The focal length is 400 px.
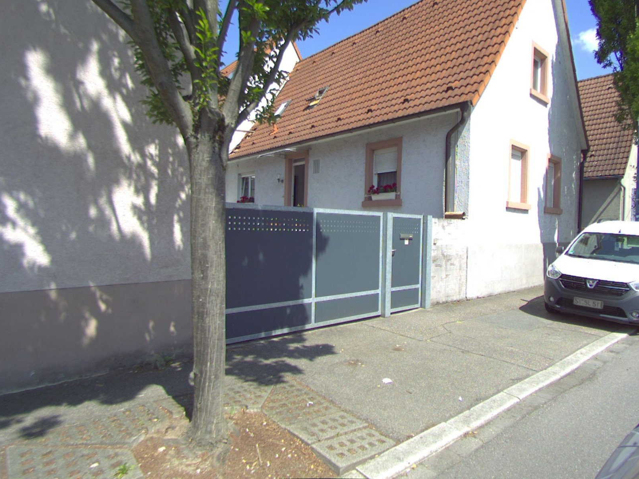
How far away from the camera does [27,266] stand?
3450 mm

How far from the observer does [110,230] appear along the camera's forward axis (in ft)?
12.8

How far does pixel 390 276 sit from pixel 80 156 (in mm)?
4725

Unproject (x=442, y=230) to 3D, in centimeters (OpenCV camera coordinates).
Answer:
(239, -18, 765)

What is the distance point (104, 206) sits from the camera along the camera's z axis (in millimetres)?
3847

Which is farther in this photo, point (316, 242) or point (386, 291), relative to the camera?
point (386, 291)

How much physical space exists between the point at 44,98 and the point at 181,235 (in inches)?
66.6

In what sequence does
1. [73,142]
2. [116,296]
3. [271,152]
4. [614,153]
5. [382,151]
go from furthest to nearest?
[614,153], [271,152], [382,151], [116,296], [73,142]

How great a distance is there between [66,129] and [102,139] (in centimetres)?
30

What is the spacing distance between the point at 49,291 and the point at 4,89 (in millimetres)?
1676

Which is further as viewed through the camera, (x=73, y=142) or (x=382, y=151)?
(x=382, y=151)

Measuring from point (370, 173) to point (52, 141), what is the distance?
7.84 m

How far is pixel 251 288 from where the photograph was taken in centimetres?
503

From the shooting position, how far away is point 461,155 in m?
8.38

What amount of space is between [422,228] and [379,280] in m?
1.48

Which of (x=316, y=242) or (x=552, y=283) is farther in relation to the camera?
(x=552, y=283)

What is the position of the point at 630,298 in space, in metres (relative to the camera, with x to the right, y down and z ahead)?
(4.78, 0.88, 6.04)

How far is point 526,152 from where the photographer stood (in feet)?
33.0

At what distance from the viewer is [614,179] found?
53.6 feet

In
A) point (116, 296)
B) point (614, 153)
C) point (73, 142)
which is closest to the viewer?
point (73, 142)

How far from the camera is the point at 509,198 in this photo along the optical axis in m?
9.36

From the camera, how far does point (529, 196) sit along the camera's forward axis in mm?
10041

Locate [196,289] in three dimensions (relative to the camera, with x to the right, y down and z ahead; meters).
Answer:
(-1.37, 0.54, 4.45)
